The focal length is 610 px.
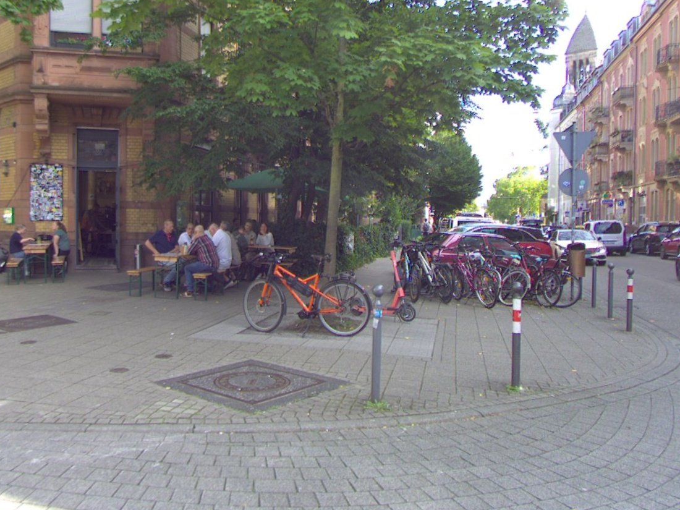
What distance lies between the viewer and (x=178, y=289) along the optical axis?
11.8 m

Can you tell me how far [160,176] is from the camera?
513 inches

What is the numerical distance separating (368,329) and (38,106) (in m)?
10.1

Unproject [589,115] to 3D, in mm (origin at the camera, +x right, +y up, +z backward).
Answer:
(28105, 15461, -75284)

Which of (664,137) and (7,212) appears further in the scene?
(664,137)

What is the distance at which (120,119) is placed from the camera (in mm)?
15158

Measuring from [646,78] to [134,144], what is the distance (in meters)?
46.2

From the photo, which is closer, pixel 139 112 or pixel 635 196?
pixel 139 112

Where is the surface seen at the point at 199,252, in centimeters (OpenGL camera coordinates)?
(-267, 3, -1137)

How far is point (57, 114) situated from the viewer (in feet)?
48.0

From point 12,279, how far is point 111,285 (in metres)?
2.89

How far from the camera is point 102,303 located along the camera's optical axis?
32.4 feet

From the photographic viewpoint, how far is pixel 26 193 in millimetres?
14502

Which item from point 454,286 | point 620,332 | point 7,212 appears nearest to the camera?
point 620,332

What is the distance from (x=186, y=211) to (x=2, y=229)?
194 inches

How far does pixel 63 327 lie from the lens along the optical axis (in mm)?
7889

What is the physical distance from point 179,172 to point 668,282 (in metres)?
13.7

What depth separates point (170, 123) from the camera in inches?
530

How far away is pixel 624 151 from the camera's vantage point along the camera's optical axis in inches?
2305

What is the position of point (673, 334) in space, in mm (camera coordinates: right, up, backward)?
(4790, -1100, -9915)

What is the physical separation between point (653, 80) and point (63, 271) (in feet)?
156

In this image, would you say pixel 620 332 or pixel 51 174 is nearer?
pixel 620 332

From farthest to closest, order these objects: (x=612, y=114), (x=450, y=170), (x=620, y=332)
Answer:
(x=450, y=170) → (x=612, y=114) → (x=620, y=332)
